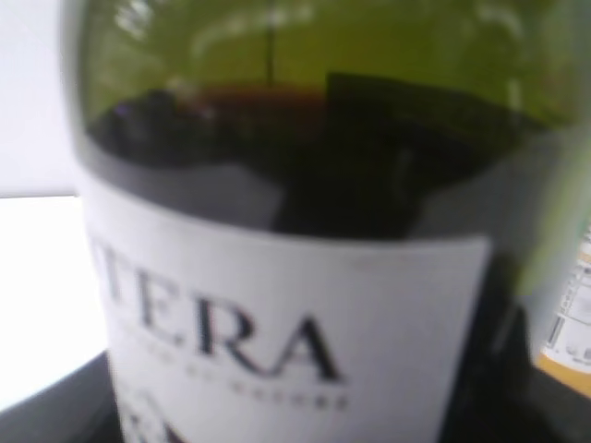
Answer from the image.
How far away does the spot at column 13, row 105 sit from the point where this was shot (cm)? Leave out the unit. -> 30.0
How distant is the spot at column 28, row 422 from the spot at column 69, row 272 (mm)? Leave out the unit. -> 200
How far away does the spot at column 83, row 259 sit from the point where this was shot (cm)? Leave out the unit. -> 25.7
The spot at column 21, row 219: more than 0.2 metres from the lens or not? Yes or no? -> yes
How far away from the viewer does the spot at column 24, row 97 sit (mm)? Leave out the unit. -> 299
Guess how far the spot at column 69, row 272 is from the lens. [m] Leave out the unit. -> 0.245
